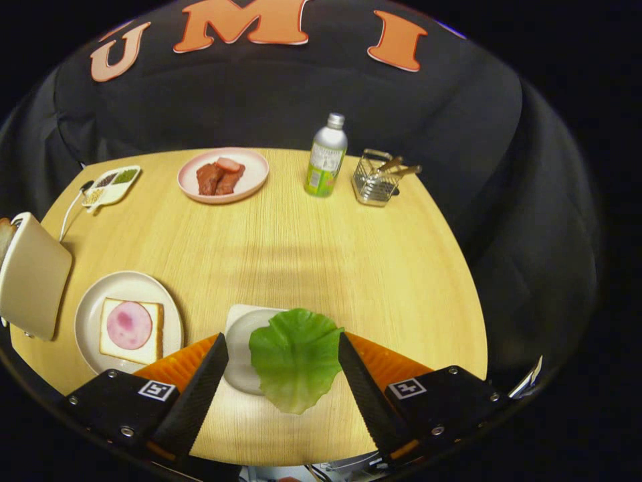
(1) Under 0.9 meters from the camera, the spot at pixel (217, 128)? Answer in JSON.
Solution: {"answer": true}
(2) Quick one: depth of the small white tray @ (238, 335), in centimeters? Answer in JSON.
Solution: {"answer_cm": 24.8}
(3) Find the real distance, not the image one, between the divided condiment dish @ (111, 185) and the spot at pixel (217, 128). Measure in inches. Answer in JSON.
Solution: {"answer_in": 14.9}
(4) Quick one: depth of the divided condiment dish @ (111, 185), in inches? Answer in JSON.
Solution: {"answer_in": 13.8}
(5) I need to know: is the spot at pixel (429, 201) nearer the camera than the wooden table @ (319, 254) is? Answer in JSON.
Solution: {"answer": false}
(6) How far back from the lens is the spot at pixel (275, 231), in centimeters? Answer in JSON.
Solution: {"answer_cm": 38.1}
